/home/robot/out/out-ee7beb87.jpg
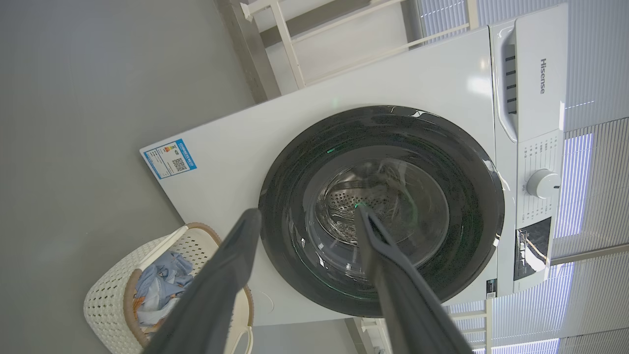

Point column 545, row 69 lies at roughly 14 in from the camera.
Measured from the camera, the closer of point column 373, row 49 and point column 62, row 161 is point column 62, row 161.
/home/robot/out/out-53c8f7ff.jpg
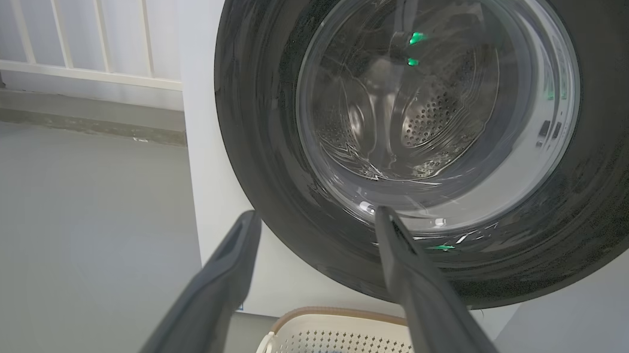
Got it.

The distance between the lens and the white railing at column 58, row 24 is 41 in.
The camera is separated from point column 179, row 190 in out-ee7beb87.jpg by 21 in.
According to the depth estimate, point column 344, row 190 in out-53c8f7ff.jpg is 17 in from the camera.
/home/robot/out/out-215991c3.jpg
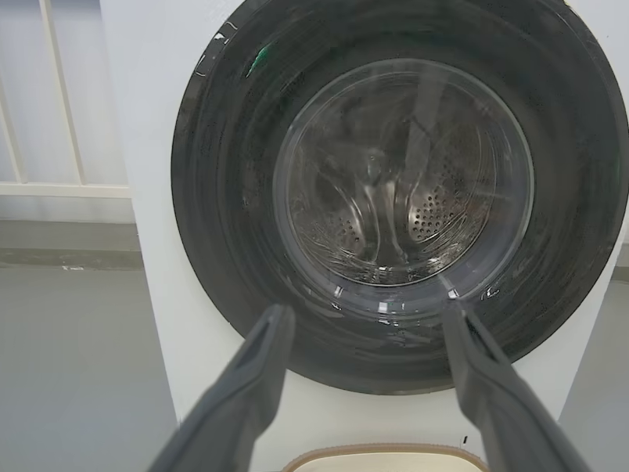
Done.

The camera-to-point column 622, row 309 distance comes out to 39 in.
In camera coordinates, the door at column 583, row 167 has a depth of 14 in.
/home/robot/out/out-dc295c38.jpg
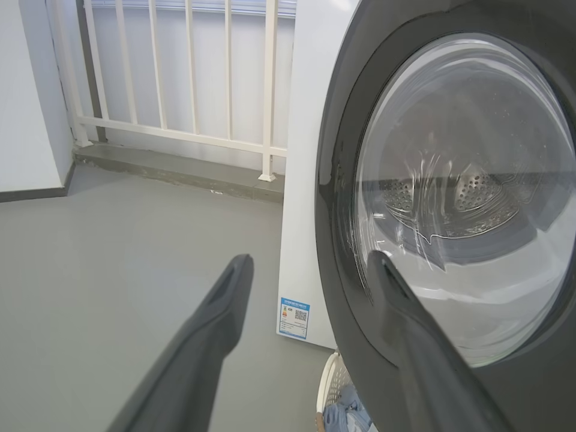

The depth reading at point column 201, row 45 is 47 in.
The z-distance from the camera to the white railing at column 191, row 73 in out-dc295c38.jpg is 49 in.
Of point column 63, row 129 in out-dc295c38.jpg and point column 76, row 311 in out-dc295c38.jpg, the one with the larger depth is point column 63, row 129 in out-dc295c38.jpg.
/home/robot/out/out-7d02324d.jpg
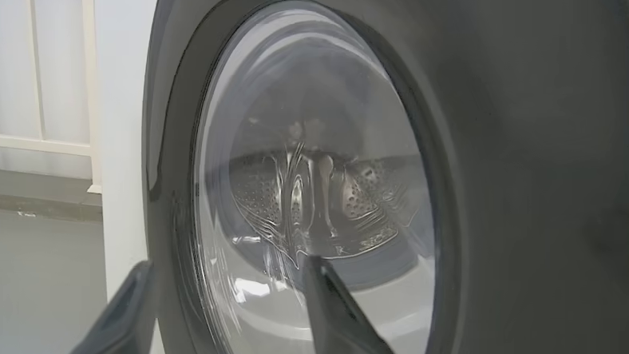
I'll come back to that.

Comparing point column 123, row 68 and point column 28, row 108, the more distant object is point column 28, row 108.
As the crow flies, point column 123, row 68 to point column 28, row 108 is 38 in.
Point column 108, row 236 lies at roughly 18 in from the camera.
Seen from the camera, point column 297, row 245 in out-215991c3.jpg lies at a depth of 18 in.
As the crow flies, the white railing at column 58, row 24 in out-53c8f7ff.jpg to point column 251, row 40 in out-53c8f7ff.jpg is 47 in.
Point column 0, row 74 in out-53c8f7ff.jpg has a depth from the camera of 49 in.
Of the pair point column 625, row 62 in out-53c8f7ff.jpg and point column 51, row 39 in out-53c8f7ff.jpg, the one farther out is point column 51, row 39 in out-53c8f7ff.jpg.
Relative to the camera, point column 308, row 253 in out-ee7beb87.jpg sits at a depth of 21 in.
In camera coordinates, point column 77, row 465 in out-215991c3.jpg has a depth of 25 in.
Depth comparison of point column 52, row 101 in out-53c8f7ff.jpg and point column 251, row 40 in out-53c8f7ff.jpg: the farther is point column 52, row 101 in out-53c8f7ff.jpg.
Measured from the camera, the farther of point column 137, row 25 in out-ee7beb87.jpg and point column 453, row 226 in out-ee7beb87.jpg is point column 137, row 25 in out-ee7beb87.jpg.
